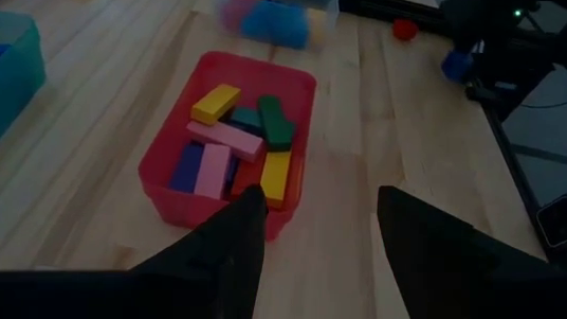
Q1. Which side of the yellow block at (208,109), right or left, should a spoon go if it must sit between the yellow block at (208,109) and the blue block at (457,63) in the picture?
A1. Right.

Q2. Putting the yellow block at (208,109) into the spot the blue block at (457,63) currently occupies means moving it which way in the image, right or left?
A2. Right.

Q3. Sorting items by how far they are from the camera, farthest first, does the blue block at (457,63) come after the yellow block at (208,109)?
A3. No.

